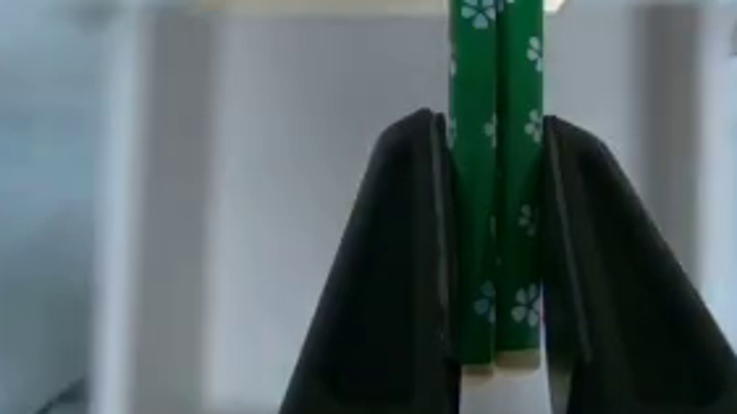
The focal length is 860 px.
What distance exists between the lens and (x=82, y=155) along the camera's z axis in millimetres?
1028

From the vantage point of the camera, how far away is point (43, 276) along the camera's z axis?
1.047 metres

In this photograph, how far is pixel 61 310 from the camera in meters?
1.045

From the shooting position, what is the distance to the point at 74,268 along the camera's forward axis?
1039 mm

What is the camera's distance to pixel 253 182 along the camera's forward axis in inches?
25.31

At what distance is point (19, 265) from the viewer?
105.2cm

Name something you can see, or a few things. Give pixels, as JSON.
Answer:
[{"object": "chopsticks", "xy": [494, 9]}]

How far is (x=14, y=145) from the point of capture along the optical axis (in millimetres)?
1045

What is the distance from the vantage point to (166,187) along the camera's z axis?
1.857 ft
